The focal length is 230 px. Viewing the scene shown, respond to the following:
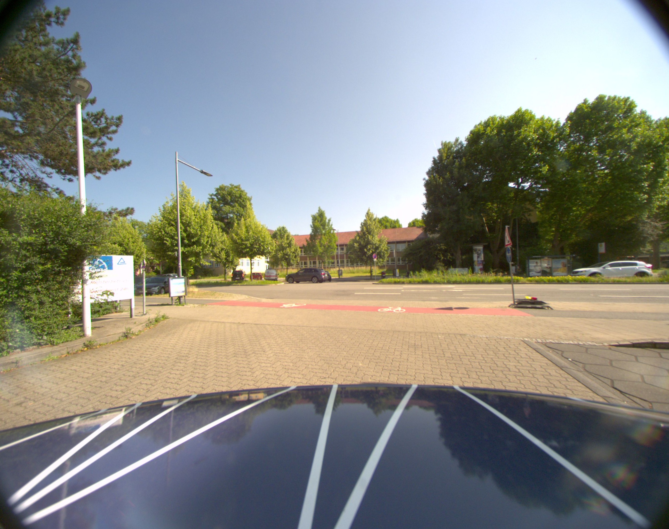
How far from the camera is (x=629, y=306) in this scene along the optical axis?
887cm

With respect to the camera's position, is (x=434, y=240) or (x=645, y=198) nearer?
(x=645, y=198)

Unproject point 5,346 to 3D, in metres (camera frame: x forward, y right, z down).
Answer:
(4.18, -5.87, 1.41)

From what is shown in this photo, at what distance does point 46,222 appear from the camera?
173 inches

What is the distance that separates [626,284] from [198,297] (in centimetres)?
2901

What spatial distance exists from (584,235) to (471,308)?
33.3 meters

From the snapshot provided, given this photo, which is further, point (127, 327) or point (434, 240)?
point (434, 240)

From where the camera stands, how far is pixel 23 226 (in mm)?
3993

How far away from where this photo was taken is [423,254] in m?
40.4

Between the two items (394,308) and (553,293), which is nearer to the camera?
(394,308)

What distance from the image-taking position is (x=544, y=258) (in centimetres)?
2605

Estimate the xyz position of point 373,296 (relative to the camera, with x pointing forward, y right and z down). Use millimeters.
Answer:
(14538, 2323, 1808)

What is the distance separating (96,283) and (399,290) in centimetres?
1513

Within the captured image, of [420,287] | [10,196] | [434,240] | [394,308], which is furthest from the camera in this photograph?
[434,240]

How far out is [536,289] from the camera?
15.3 m

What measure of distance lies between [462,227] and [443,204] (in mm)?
8040

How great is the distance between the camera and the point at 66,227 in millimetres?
4512

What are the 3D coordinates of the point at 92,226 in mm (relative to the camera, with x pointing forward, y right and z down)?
(4924, -5104, -855)

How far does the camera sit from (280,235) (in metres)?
57.7

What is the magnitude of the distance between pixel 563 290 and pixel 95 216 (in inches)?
833

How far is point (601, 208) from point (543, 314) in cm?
3190

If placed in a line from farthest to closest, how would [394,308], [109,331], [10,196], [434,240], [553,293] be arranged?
[434,240] > [553,293] > [394,308] > [109,331] > [10,196]

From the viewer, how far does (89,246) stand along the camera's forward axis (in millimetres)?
4851
